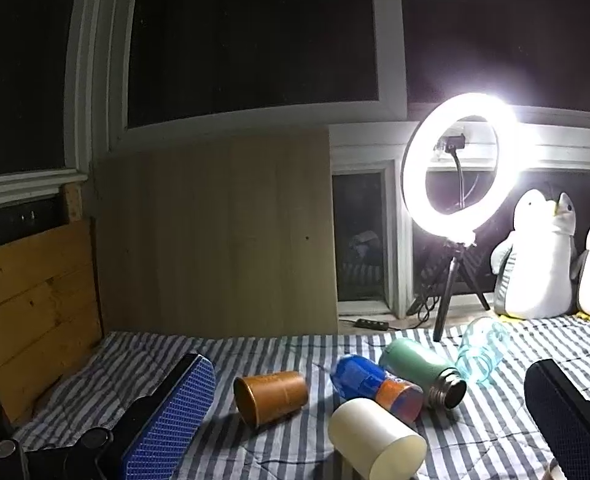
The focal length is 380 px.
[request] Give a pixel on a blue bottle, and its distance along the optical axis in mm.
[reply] 375,383, 462 mm
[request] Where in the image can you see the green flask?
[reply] 424,371
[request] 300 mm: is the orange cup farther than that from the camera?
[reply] yes
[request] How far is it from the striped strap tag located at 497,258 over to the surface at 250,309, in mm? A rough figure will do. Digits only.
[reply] no striped strap tag in view
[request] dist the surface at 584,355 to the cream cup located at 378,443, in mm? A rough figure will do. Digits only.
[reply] 448
